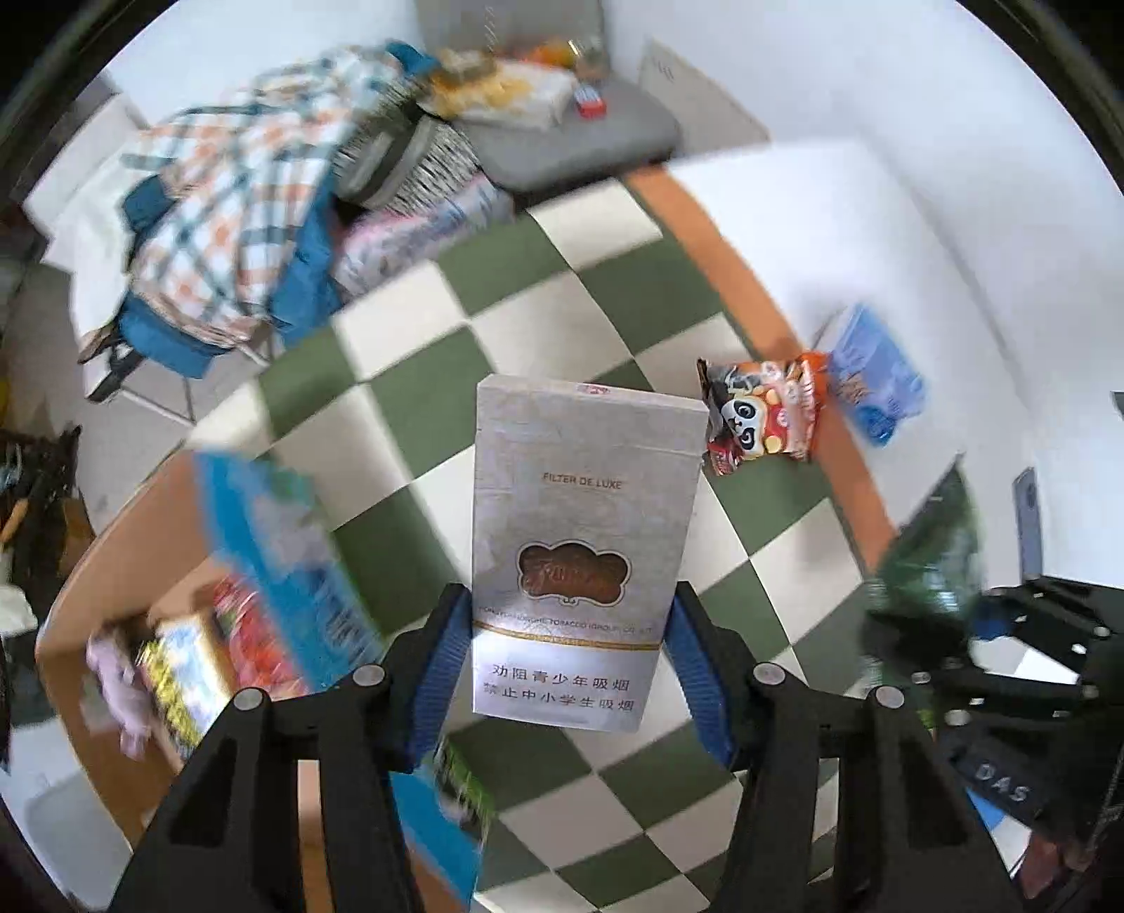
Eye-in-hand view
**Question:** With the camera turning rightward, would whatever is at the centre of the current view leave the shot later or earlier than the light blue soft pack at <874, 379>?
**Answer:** earlier

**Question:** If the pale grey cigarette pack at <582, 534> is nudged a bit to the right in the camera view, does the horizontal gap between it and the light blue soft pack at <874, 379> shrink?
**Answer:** yes

